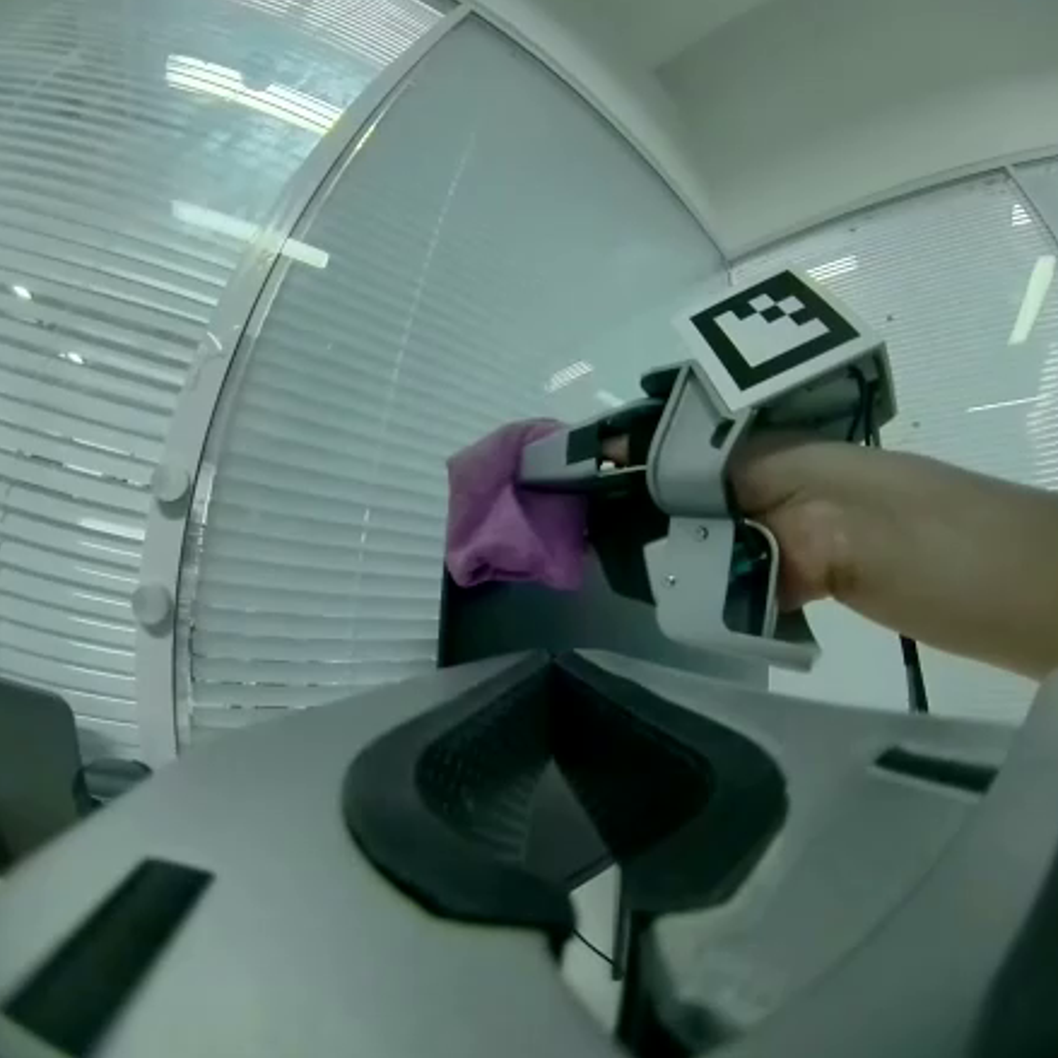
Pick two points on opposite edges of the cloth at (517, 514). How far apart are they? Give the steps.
Physical span ≈ 9.8 cm
Opposite edges: (516, 580), (520, 421)
Apparent span = √((520 − 516)² + (580 − 421)²) = 159 px
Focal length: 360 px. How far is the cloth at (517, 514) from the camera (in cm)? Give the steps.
Distance = focal length × physical span ÷ apparent span = 360 × 9.8 ÷ 159 = 22.2 cm
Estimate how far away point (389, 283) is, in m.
0.36
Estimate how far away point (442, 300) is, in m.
0.41
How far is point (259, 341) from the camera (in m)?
0.27
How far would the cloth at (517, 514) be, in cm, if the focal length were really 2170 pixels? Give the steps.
Distance = focal length × physical span ÷ apparent span = 2170 × 9.8 ÷ 159 = 133.7 cm
